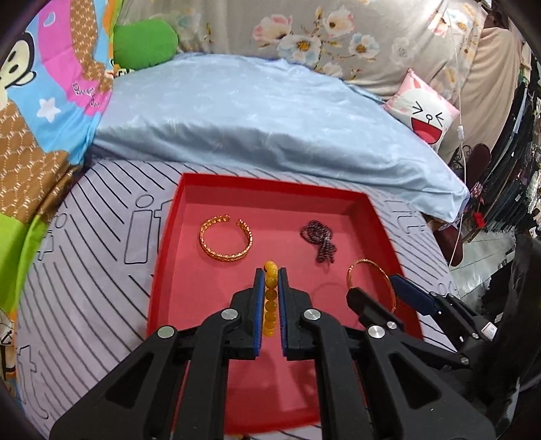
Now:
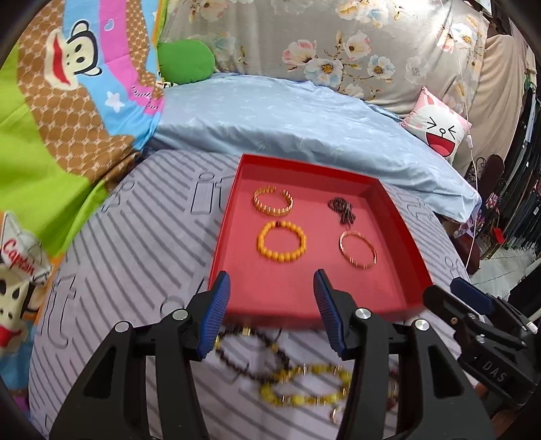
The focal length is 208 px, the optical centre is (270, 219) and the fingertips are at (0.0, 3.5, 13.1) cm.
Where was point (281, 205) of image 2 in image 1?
[237, 241]
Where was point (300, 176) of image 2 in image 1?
[263, 196]
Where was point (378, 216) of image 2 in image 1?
[364, 242]
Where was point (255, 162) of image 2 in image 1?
[200, 182]
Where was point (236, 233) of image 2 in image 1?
[179, 293]
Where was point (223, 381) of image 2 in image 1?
out of view
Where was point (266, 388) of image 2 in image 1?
out of view
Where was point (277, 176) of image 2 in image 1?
[231, 197]
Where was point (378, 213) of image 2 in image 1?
[364, 238]
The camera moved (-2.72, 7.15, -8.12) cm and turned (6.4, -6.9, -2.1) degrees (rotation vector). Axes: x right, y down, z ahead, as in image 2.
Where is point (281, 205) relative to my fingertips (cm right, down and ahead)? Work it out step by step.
Same point in image 1: (237, 241)
Lens distortion: small
With the camera's turn undone = (237, 241) rotated by (-6.4, 6.9, 2.1) degrees = (261, 264)
Disparity in y = 264 − 205 = 59 px
Pixels from centre = 264 − 219 = 45 px
Depth = (focal length × move down − pixels from centre × move ahead) ÷ disparity = (208 × 7.15 − 45 × (-8.12)) ÷ 59 = (1487.2 − (-365.4)) ÷ 59 = 1852.6 ÷ 59 = 31.4 cm
Right of the camera = (x − centre x) × depth ÷ focal length = (281 − 270) × 31.4 ÷ 208 = 1.7 cm
Down from the camera = (y − centre y) × depth ÷ focal length = (205 − 219) × 31.4 ÷ 208 = -2.1 cm
Offset = (right, down, depth) − fingertips = (1.7, -2.1, 31.4) − (0.0, 3.5, 13.1) = (1.7, -5.6, 18.3) cm
If I closed now, would that point be between the fingertips? no
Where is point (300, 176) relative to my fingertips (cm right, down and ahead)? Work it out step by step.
Same point in image 1: (263, 196)
Lens distortion: small
With the camera's turn undone = (263, 196) rotated by (-6.4, 6.9, 2.1) degrees = (289, 220)
Disparity in y = 220 − 176 = 44 px
Pixels from centre = 220 − 219 = 1 px
Depth = (focal length × move down − pixels from centre × move ahead) ÷ disparity = (208 × 7.15 − 1 × (-8.12)) ÷ 44 = (1487.2 − (-8.12)) ÷ 44 = 1495.32 ÷ 44 = 34.0 cm
Right of the camera ≈ 5.0 cm
Down from the camera ≈ -7.2 cm
Offset = (right, down, depth) − fingertips = (5.0, -7.2, 34.0) − (0.0, 3.5, 13.1) = (5.0, -10.7, 20.9) cm
If I closed now, would that point be between the fingertips? no
